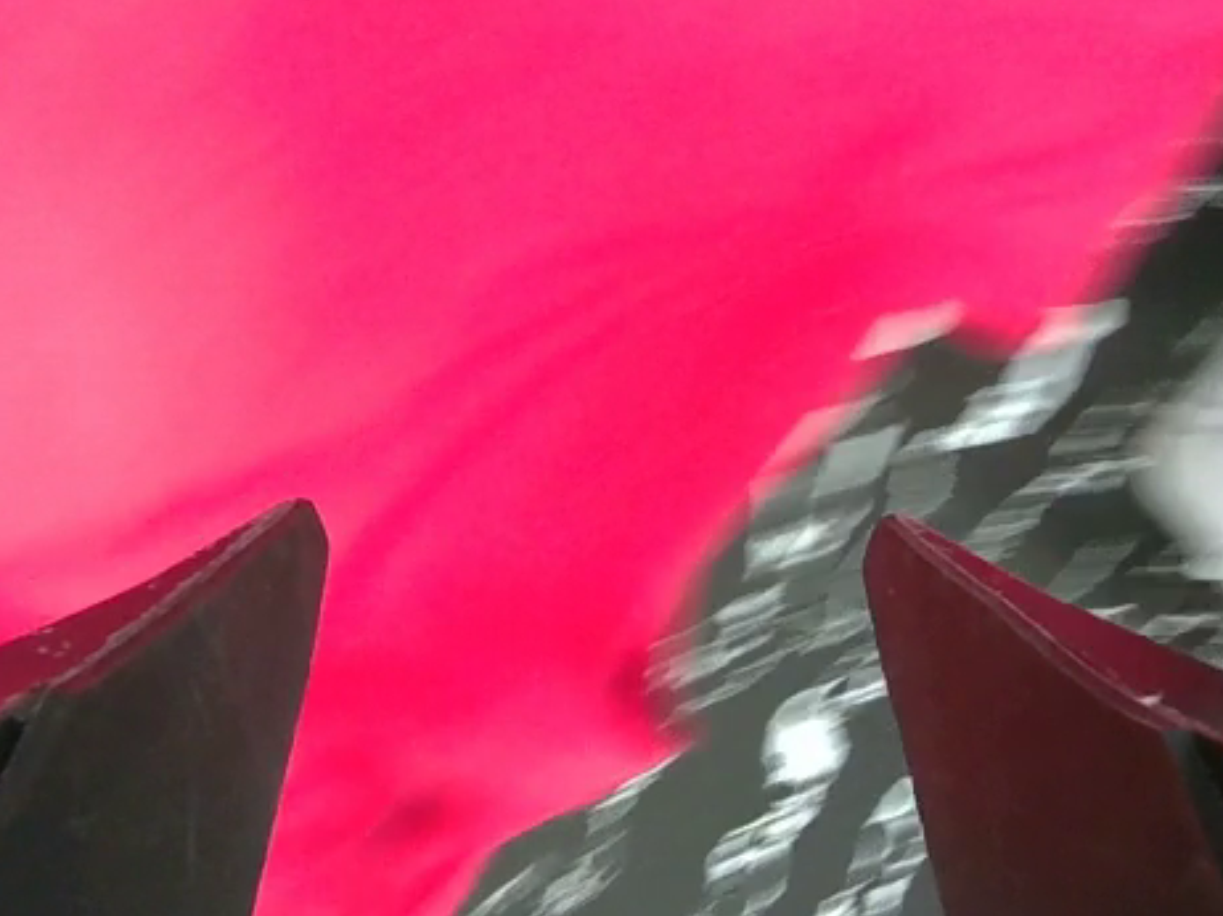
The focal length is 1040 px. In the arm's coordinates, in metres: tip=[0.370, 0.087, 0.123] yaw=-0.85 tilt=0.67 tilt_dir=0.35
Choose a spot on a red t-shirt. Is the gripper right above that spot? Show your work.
Red t-shirt: at (435, 146)
Spot straight below the gripper: (468, 379)
Offset right in the picture ≈ -0.006 m
Offset up in the picture ≈ 0.053 m
Picture right, in the arm's axes = (cos(yaw), sin(yaw)) = (cos(-0.85), sin(-0.85)) = (0.660, -0.751)
Picture up, in the arm's axes = (-sin(yaw), cos(yaw)) = (0.751, 0.660)
Move = offset right · picture right + offset up · picture up = -0.006 · (0.660, -0.751) + 0.053 · (0.751, 0.660) = (0.036, 0.039) m
Target = tip + move = (0.370, 0.087) + (0.036, 0.039) = (0.406, 0.126) m
Length of the move = √(0.036² + 0.039²) = 0.053 m
Lined up (within 0.02 m)? 0.053 ≥ 0.02, so no
